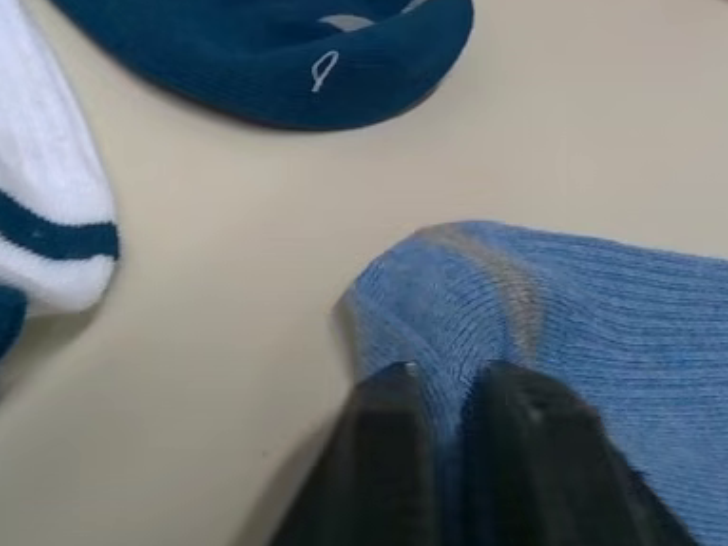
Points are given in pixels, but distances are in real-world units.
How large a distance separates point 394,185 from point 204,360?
0.179 feet

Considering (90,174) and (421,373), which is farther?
(90,174)

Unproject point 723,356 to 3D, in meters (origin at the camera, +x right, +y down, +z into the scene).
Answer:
(0.060, 0.014, 0.125)

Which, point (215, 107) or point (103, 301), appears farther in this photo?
point (215, 107)

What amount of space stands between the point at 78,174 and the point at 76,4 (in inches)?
1.91

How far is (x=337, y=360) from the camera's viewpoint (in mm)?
112

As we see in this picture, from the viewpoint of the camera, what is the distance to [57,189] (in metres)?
0.118

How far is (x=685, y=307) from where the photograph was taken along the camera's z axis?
0.130 metres

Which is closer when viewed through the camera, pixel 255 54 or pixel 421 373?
pixel 421 373

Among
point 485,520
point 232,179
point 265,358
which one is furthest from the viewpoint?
point 232,179

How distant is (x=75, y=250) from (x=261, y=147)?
1.77 inches

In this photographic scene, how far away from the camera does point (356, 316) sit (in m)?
0.116

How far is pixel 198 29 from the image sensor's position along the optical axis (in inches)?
5.92

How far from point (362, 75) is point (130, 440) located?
0.087 m

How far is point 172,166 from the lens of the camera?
5.25 inches

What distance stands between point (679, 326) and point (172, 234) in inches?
3.38

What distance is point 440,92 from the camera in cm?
17.4

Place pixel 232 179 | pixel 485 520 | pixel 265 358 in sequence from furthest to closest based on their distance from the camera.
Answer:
pixel 232 179 > pixel 265 358 > pixel 485 520

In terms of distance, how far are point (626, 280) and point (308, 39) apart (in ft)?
0.262

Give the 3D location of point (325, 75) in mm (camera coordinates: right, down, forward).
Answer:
(-7, -37, 146)

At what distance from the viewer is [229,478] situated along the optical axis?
0.318 ft

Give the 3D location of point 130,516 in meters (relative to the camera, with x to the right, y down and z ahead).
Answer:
(-0.028, 0.030, 0.091)

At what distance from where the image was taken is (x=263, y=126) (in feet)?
0.484
